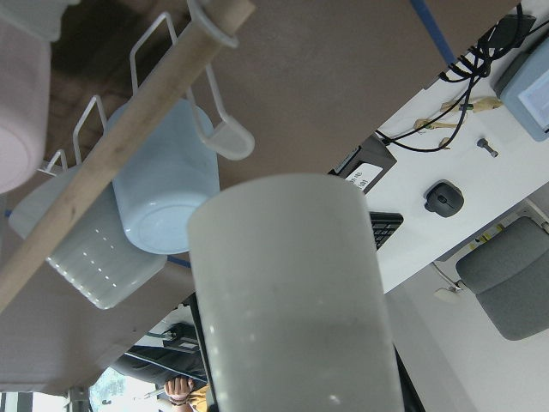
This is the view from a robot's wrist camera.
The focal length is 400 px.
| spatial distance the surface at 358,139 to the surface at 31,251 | 36.4 centimeters |
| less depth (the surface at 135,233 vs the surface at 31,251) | the surface at 31,251 |
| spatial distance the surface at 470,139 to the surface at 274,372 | 72.0 centimeters |
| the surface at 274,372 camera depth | 10.9 centimeters |
